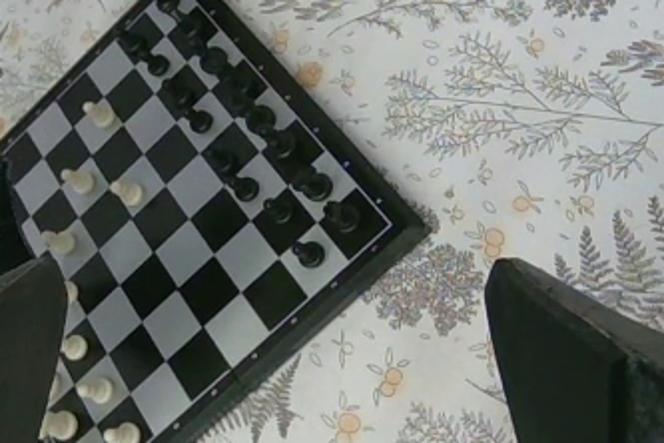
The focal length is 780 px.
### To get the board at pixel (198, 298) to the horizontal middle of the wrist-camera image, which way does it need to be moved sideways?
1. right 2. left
1

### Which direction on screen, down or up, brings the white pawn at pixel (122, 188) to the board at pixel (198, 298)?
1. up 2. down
2

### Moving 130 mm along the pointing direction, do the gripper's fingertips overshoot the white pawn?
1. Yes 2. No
2

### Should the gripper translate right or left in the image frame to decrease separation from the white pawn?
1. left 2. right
1

